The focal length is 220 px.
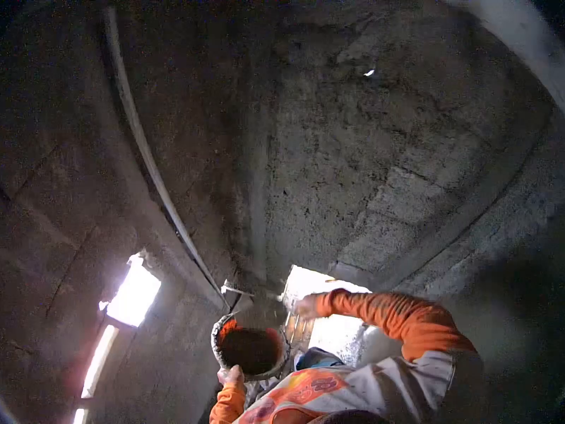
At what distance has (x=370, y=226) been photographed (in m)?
0.761

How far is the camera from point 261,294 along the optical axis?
154.2 cm

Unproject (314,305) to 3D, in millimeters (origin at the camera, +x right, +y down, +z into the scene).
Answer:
(79, 230, 499)

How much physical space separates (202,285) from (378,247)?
2.868ft

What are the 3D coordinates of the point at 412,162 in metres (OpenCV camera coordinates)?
(0.354, -0.138, 0.505)

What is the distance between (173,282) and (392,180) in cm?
86.1

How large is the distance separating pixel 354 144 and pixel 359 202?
0.225 m

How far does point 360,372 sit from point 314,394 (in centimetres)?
7.7

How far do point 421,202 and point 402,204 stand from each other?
0.066 meters

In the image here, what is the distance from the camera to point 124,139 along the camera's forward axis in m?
0.351

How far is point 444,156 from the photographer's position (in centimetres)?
45.5

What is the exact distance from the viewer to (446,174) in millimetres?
484

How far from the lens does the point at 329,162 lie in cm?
60.8

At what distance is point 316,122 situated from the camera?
20.80 inches

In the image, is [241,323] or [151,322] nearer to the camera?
[151,322]

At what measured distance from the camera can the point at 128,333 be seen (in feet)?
1.647

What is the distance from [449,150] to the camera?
43.8 cm

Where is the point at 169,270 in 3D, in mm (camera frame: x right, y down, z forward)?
(-414, 213, 696)

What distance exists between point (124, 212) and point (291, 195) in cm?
54.3
